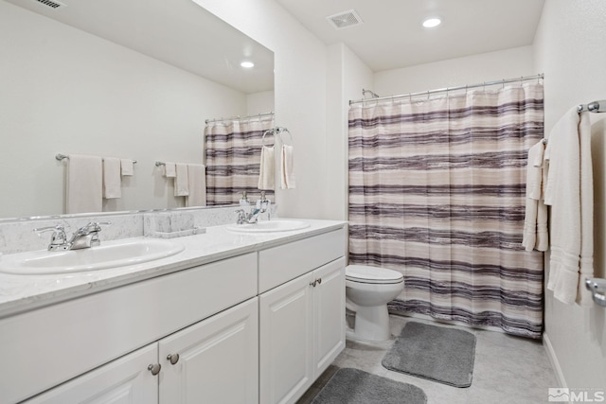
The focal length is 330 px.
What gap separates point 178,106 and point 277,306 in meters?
1.10

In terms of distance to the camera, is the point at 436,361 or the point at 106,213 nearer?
the point at 106,213

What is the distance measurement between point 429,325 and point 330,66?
7.48ft

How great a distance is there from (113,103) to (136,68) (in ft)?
0.70

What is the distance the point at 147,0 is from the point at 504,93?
7.72ft

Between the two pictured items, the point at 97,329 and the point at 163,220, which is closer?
the point at 97,329

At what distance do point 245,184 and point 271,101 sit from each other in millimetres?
591

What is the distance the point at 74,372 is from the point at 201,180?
1.19m

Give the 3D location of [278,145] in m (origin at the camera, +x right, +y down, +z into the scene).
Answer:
(-0.17, -0.40, 2.36)

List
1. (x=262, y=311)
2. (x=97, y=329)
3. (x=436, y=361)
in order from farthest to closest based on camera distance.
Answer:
(x=436, y=361) → (x=262, y=311) → (x=97, y=329)

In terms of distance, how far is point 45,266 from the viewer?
1003mm

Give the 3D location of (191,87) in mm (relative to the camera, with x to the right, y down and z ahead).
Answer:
(-583, -601, 1744)

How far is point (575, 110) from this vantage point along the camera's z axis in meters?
1.19

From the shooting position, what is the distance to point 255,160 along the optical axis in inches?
87.6

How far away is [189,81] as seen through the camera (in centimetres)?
173

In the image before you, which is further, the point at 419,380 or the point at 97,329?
the point at 419,380

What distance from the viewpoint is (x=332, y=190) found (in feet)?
9.41

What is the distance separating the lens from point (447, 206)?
2627 millimetres

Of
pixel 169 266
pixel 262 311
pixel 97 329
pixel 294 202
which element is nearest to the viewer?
pixel 97 329

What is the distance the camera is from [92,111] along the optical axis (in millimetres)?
1318

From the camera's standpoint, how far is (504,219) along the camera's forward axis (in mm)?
2434

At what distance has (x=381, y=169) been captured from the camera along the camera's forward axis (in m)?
2.83

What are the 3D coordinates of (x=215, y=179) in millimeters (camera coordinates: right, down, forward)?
(-508, -132, 1929)
